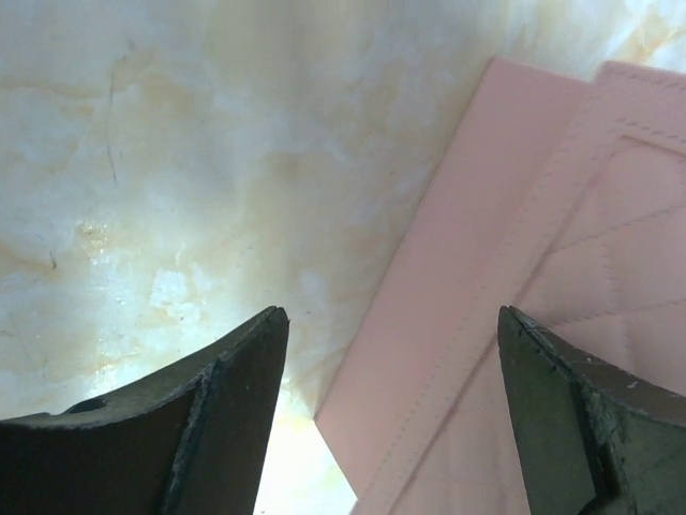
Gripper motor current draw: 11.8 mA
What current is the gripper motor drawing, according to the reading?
11.8 mA
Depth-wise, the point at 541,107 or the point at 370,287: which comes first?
point at 541,107
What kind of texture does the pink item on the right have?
Quilted, with stitched lines
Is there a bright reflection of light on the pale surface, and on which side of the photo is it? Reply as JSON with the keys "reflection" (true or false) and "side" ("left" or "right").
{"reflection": true, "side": "left"}
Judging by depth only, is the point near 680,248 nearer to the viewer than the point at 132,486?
No
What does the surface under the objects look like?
It is a glossy, cream-coloured surface with tan, marble-like patches.
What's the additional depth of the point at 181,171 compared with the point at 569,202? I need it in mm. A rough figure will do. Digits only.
30
